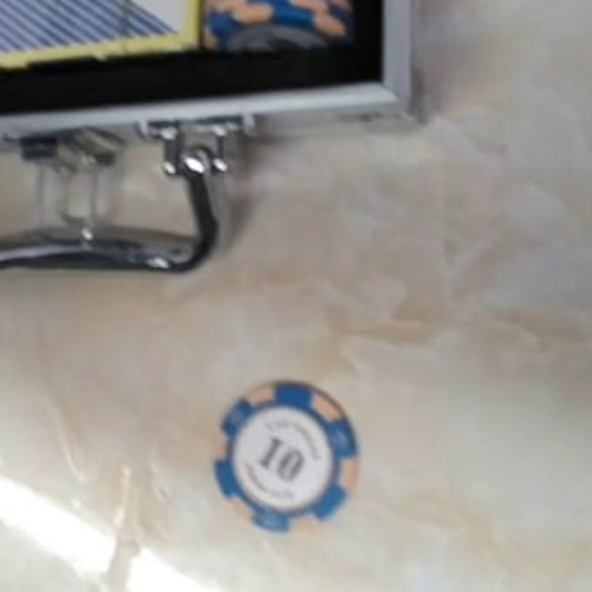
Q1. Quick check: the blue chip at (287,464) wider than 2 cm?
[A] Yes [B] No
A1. A

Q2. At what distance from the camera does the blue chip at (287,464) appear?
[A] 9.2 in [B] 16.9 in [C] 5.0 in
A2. A

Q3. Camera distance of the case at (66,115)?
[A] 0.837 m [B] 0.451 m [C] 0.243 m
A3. C

